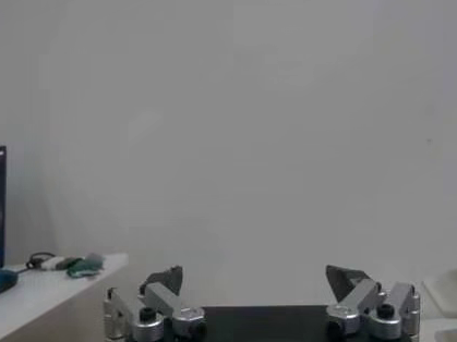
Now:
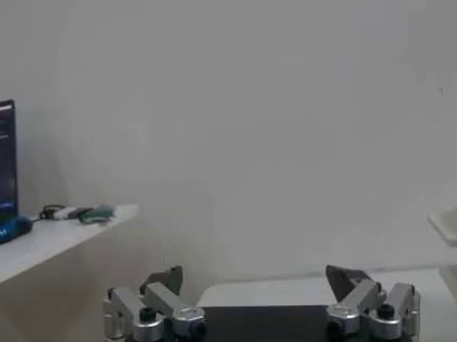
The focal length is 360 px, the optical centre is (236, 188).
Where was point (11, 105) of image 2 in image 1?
[3, 151]
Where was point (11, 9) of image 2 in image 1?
[8, 57]
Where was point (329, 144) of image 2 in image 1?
[321, 192]
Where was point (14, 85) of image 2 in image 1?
[7, 130]
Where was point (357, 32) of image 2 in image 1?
[345, 84]
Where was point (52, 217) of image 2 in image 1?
[40, 267]
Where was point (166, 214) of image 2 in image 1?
[157, 260]
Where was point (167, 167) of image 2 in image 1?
[158, 213]
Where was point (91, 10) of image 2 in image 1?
[86, 59]
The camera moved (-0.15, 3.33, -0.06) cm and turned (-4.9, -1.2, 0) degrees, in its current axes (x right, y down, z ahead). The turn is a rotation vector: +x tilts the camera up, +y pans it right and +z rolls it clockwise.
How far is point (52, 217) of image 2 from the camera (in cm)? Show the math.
Same point in image 1: (40, 267)
Lens distortion: small
Corrected for the turn = (40, 267) rotated by (4.9, 1.2, 0) degrees = (52, 235)
Disparity in y = 235 - 217 = 18 px
Pixels from centre = 235 - 188 = 47 px
Depth = (focal length × move down - pixels from centre × move ahead) / disparity = (360 × 3.33 - 47 × (-0.06)) / 18 = (1198.8 - (-2.82)) / 18 = 1201.62 / 18 = 66.8 cm
